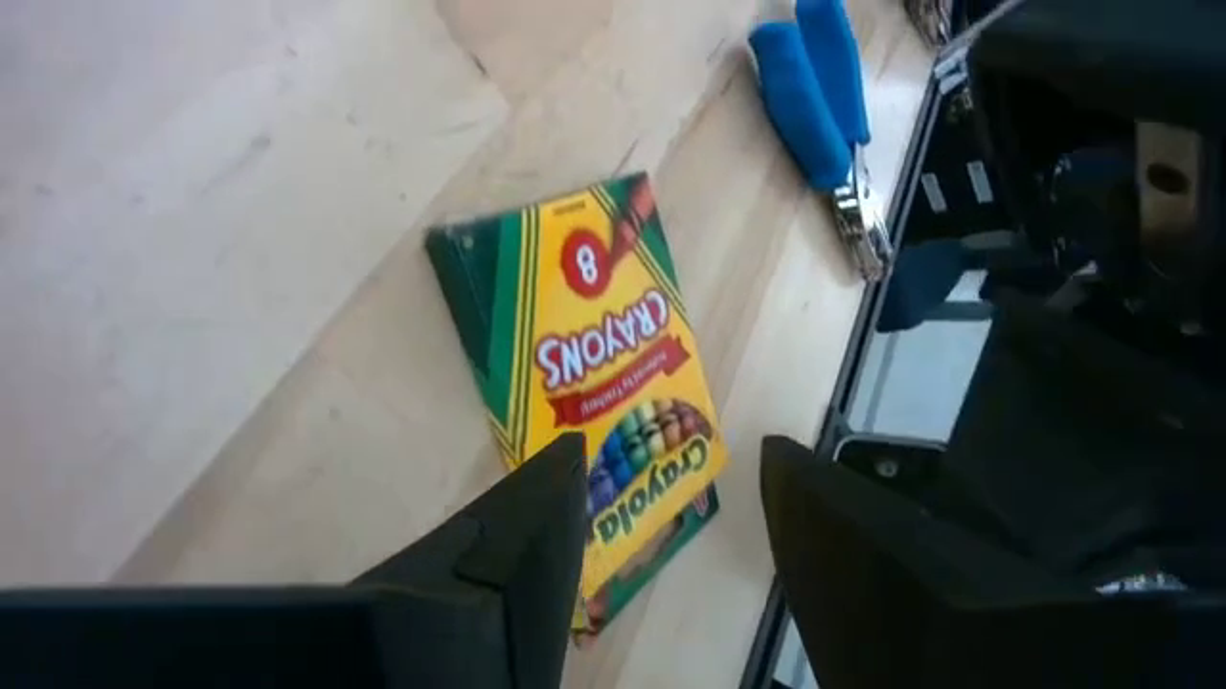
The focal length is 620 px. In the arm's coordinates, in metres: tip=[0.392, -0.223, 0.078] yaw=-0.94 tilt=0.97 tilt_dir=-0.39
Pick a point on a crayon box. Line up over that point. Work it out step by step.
Crayon box: at (556, 270)
Where the gripper would land: (472, 446)
Offset right in the image ≈ 0.017 m
Offset up in the image ≈ 0.043 m
Image right, in the arm's axes = (cos(yaw), sin(yaw)) = (cos(-0.94), sin(-0.94)) = (0.590, -0.808)
Image up, in the arm's axes = (-sin(yaw), cos(yaw)) = (0.808, 0.590)
Move = offset right × image right + offset up × image up = 0.017 × (0.590, -0.808) + 0.043 × (0.808, 0.590) = (0.045, 0.012) m
New position = tip + move = (0.392, -0.223) + (0.045, 0.012) = (0.437, -0.211) m
Distance to move = √(0.045² + 0.012²) = 0.047 m
Lined up before moving (within 0.02 m)? 0.047 ≥ 0.02, so no
